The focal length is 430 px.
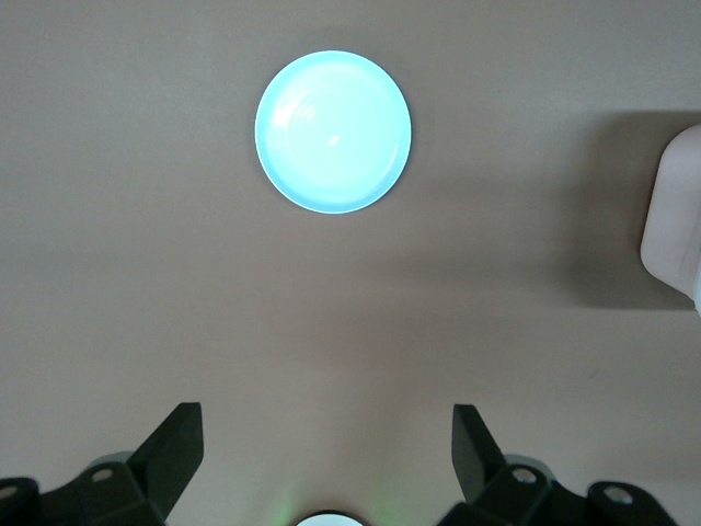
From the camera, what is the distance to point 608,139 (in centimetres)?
52.1

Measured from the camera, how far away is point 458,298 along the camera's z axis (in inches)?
22.85

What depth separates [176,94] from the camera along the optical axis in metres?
0.51

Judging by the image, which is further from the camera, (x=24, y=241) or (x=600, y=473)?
(x=600, y=473)

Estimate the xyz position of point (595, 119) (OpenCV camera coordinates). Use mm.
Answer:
(295, -180, 514)

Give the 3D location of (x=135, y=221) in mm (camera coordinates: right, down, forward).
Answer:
(-285, -60, 550)

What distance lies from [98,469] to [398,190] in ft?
1.55

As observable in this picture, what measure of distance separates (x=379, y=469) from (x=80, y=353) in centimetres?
47.6

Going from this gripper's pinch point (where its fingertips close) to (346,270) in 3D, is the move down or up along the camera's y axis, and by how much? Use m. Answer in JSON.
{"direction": "up", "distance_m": 0.059}

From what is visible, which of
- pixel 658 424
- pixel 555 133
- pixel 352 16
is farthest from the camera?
pixel 658 424

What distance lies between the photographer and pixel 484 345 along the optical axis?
23.65 inches

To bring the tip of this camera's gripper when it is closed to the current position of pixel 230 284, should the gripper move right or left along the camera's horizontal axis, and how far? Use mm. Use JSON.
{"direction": "left", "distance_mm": 157}

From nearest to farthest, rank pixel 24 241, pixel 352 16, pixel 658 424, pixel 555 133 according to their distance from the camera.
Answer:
pixel 352 16
pixel 555 133
pixel 24 241
pixel 658 424

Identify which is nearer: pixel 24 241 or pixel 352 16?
pixel 352 16

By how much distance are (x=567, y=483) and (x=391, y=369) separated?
0.35 m

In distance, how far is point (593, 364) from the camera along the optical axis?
0.61 metres

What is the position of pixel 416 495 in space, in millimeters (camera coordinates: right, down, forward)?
(101, 365, 675)

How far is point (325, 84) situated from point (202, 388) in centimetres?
45.2

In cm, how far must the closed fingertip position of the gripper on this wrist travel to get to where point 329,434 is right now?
51.5

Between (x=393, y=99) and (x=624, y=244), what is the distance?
0.36 metres

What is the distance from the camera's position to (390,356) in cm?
60.5

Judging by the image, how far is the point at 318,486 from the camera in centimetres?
67.0

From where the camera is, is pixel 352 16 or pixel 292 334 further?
pixel 292 334

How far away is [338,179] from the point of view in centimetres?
52.9

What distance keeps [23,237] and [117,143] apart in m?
0.19

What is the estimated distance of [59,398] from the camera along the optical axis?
62.5cm

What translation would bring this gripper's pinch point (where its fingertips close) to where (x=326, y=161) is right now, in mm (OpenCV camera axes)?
(-23, -193, 359)
